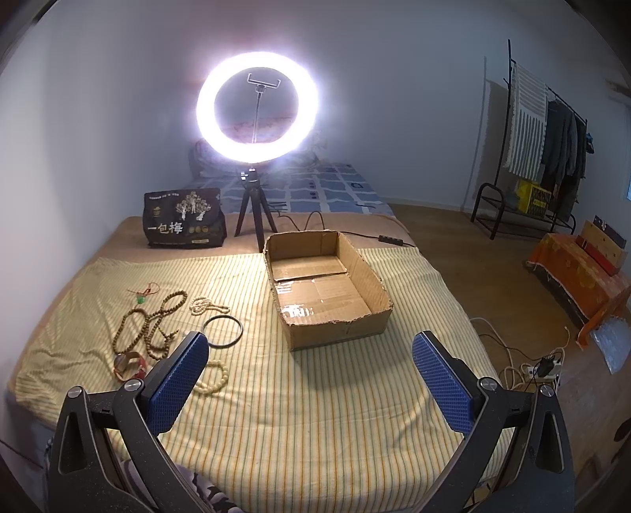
In photo terms, if a rope tied to the black printed bag at column 185, row 218 is pulled leftwards, does the black printed bag at column 185, row 218 move away from the centre or toward the centre? away from the centre
Does the black printed bag at column 185, row 218 fall inside the right half of the frame? no
